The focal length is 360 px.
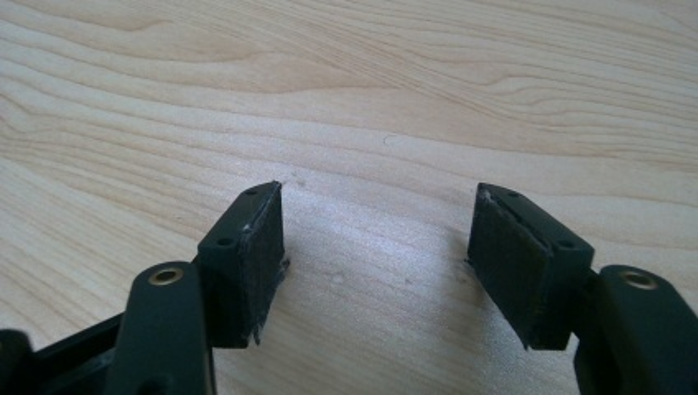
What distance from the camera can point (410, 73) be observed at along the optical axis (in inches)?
5.75

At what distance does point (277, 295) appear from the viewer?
10.2cm

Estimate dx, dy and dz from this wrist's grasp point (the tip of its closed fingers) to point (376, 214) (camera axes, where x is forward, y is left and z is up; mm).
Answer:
(2, 0, 1)

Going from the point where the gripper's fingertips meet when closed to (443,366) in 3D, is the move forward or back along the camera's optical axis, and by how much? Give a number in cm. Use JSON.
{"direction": "back", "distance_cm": 1.9}

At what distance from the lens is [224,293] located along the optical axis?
0.223 feet

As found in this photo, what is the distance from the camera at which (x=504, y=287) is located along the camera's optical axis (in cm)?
7.9

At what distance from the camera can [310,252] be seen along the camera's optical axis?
0.108 metres

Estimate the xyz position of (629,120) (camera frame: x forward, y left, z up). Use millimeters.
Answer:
(135, -107, 29)

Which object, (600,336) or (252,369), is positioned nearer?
(600,336)

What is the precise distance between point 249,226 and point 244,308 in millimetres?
16

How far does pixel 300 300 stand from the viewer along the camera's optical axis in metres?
0.101

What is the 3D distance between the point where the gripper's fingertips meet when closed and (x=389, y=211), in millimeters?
5

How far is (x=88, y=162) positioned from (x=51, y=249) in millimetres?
32

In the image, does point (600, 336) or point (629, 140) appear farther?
point (629, 140)

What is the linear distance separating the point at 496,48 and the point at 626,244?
93 millimetres

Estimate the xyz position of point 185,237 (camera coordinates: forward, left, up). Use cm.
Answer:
(11.0, 5.0, -1.3)

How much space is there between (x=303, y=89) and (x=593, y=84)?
11.7 cm

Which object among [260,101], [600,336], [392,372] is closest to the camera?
[600,336]

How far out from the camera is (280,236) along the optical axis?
0.326 feet

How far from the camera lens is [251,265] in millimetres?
70

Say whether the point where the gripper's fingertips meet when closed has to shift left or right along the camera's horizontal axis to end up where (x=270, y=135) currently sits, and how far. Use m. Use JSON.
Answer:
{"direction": "left", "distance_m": 0.037}

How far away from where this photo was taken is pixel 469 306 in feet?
0.331

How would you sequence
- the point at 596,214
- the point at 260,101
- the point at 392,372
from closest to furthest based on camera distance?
1. the point at 392,372
2. the point at 596,214
3. the point at 260,101

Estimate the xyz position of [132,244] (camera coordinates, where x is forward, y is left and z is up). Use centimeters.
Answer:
(10.9, 6.6, -1.4)

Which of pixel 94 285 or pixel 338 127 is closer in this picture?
pixel 94 285

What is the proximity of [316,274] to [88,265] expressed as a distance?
68 mm

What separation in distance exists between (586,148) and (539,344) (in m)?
0.088
